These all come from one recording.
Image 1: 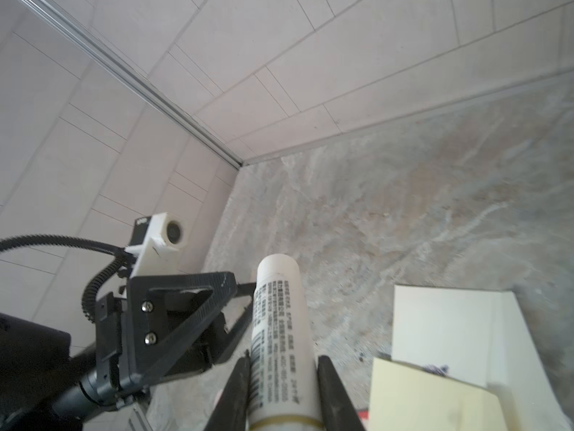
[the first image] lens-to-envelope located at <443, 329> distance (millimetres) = 294
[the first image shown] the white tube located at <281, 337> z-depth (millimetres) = 86
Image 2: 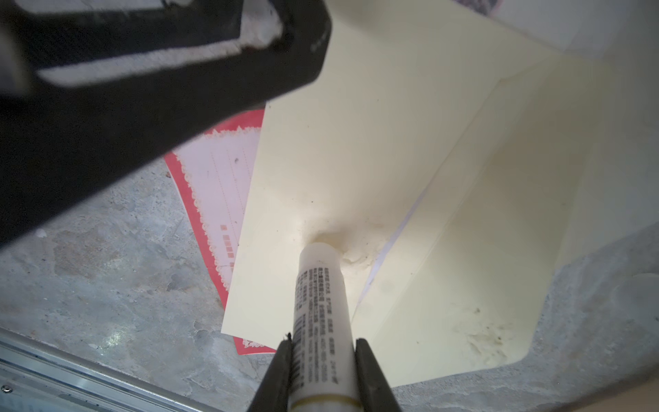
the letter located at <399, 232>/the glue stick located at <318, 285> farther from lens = letter
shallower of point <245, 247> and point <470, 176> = point <470, 176>
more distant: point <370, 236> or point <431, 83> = point <370, 236>
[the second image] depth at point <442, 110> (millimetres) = 110
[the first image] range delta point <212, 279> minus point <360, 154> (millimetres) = -328
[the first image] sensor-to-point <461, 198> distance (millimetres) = 347
